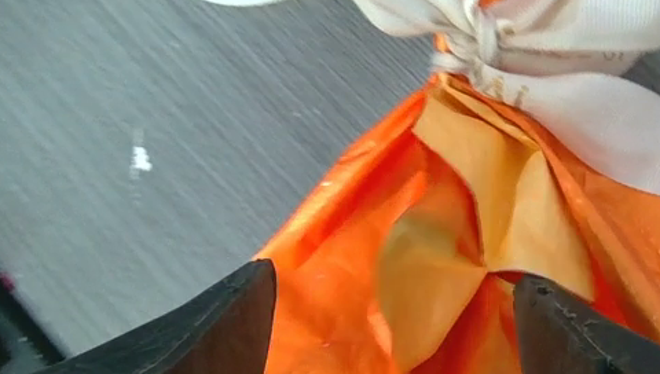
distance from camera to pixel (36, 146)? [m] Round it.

0.30

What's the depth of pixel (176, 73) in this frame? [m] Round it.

0.27

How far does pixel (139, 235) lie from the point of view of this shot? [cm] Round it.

28

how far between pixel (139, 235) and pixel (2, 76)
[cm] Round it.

11

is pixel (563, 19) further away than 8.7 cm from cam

yes

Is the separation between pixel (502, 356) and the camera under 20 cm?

yes

